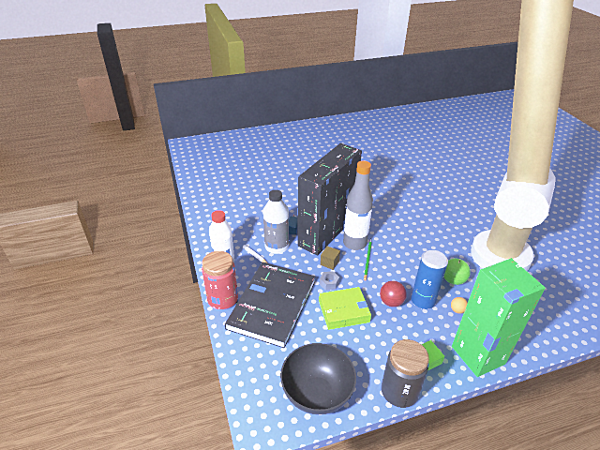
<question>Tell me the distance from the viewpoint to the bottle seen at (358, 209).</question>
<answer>106.5 cm</answer>
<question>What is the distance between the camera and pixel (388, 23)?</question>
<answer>184.0 cm</answer>
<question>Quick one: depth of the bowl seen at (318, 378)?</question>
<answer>87.3 cm</answer>
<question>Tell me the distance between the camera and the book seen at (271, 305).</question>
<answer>98.8 cm</answer>
